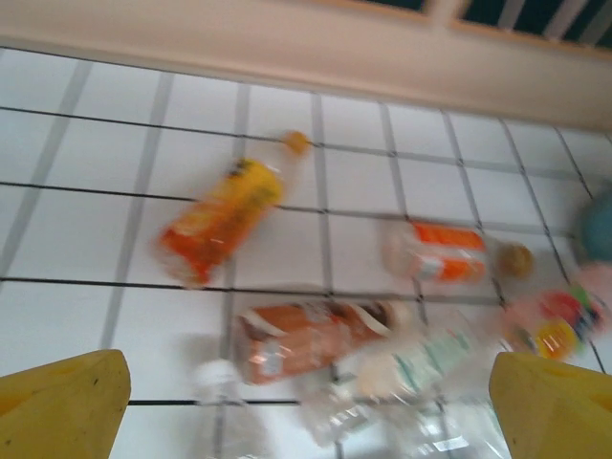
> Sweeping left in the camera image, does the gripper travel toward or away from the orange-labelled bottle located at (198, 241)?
toward
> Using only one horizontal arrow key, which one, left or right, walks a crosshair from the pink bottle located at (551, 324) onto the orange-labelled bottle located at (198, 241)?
left
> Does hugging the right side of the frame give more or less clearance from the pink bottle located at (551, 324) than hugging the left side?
less
